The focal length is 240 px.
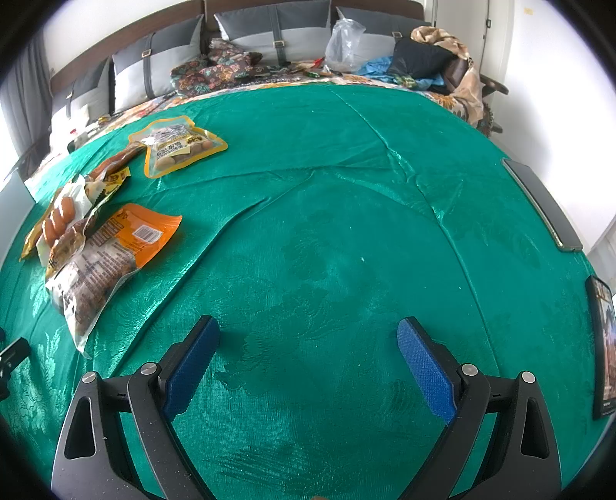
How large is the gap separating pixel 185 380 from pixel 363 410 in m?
0.080

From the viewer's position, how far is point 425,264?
0.466ft

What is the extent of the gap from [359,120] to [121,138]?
44.3 cm

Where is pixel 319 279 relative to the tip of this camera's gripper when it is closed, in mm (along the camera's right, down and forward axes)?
(8, -24, 8)

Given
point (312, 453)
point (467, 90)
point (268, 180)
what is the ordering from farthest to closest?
point (467, 90) > point (268, 180) > point (312, 453)

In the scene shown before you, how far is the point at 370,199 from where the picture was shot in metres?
0.179

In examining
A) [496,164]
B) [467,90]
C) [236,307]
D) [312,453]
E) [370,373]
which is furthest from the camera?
[467,90]

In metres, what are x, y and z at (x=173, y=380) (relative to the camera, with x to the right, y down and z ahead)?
(-0.044, 0.042, 0.063)

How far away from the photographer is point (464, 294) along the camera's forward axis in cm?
12.7

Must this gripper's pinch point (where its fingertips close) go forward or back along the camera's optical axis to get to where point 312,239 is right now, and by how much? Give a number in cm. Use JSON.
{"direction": "forward", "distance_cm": 2.6}

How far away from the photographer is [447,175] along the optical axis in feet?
0.673

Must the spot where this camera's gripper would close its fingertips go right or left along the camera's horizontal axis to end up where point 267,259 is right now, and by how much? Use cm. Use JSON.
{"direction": "left", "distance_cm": 2.4}

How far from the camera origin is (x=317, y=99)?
34.4 cm

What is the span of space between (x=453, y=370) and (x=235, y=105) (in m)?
0.444

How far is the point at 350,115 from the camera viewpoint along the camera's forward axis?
0.293 meters

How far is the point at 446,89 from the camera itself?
74.3 cm

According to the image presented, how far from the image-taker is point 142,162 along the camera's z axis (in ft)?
0.785

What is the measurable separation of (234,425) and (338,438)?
1.93 inches

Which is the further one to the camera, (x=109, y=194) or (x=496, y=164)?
(x=496, y=164)

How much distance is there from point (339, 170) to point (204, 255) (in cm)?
13.6

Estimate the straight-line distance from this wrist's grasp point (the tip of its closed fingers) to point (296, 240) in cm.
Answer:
5.4

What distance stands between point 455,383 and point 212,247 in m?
0.154

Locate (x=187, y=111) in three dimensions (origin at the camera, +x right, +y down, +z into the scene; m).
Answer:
(-0.224, -0.279, 0.353)

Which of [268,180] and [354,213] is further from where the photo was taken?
[268,180]

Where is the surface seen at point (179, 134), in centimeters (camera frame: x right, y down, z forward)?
(-14.6, -14.4, 22.3)

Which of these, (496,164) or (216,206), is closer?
(216,206)

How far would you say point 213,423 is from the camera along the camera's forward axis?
3.48 inches
